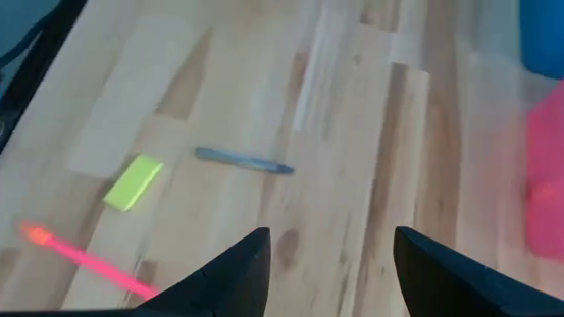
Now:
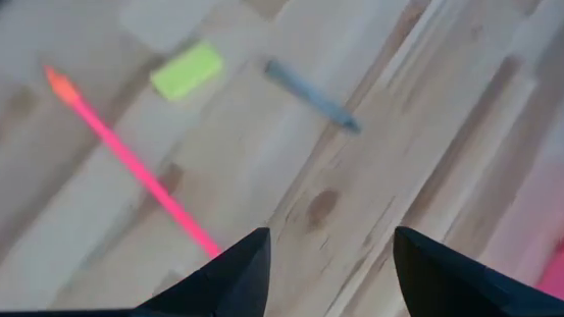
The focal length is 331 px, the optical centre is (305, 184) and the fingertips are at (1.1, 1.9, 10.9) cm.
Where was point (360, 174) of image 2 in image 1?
[310, 206]
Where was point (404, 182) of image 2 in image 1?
[353, 196]
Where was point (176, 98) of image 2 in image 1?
[131, 207]
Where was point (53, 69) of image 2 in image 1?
[26, 222]
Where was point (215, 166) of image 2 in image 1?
[182, 248]
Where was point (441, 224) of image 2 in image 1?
[404, 218]
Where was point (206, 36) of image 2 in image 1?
[141, 150]
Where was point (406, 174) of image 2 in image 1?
[351, 189]
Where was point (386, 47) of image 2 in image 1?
[288, 99]
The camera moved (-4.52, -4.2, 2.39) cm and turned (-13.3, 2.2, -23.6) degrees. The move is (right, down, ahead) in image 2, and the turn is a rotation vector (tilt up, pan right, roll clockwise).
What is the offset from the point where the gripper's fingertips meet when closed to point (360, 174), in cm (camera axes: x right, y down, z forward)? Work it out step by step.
Match in image 1: (310, 206)
Lens distortion: small
With the camera's turn undone = (310, 206) rotated by (13.3, -2.2, 23.6) degrees = (304, 128)
Parallax in x = 304 - 360 = -56 px
Pixels from centre = 304 - 305 = -1 px
Depth = (focal length * move right - pixels from centre * move ahead) / parallax = (331 * (-4.52) - (-1) * 2.39) / (-56) = (-1496.12 - (-2.39)) / (-56) = -1493.73 / (-56) = 26.7 cm
Right of the camera = (x - centre x) * depth / focal length = (360 - 305) * 26.7 / 331 = 4.4 cm
Down from the camera = (y - centre y) * depth / focal length = (174 - 184) * 26.7 / 331 = -0.8 cm
Offset = (right, down, depth) - fingertips = (4.4, -0.8, 26.7) - (1.1, 1.9, 10.9) = (3.3, -2.7, 15.8) cm
Between the fingers? no
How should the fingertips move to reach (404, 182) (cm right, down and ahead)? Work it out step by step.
Match in image 1: (353, 196)
Lens distortion: small
With the camera's turn undone = (353, 196) rotated by (13.3, -2.2, 23.6) degrees = (348, 137)
Parallax in x = 348 - 404 = -56 px
Pixels from centre = 348 - 305 = 43 px
Depth = (focal length * move right - pixels from centre * move ahead) / parallax = (331 * (-4.52) - 43 * 2.39) / (-56) = (-1496.12 - 102.77) / (-56) = -1598.89 / (-56) = 28.6 cm
Right of the camera = (x - centre x) * depth / focal length = (404 - 305) * 28.6 / 331 = 8.6 cm
Down from the camera = (y - centre y) * depth / focal length = (182 - 184) * 28.6 / 331 = -0.2 cm
Offset = (right, down, depth) - fingertips = (8.6, -0.2, 28.6) - (1.1, 1.9, 10.9) = (7.5, -2.1, 17.7) cm
Between the fingers? no
